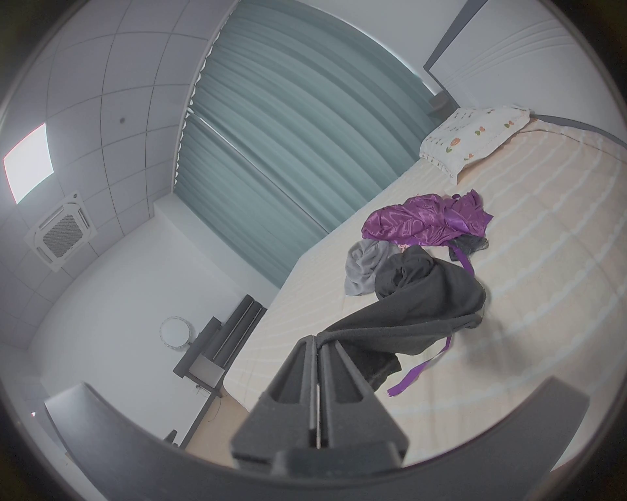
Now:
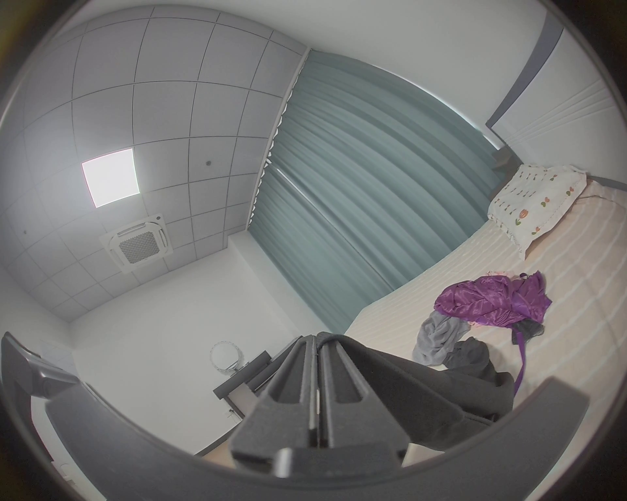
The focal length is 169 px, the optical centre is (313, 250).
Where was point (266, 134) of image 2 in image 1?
[187, 80]
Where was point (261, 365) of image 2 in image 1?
[213, 332]
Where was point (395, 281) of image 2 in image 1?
[329, 224]
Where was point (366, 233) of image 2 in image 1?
[297, 178]
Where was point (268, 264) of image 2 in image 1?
[201, 226]
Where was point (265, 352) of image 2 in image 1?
[213, 318]
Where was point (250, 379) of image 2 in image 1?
[206, 348]
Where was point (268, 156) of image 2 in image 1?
[190, 104]
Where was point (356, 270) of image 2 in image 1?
[290, 219]
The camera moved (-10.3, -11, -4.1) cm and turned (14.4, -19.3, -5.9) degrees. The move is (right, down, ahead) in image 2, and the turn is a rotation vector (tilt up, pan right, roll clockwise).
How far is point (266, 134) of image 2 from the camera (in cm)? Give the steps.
Same point in image 1: (187, 80)
Lens distortion: too large to triangulate
Estimated depth ≈ 205.4 cm
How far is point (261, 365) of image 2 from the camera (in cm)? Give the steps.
Same point in image 1: (213, 332)
Lens distortion: too large to triangulate
Estimated depth ≈ 218.4 cm
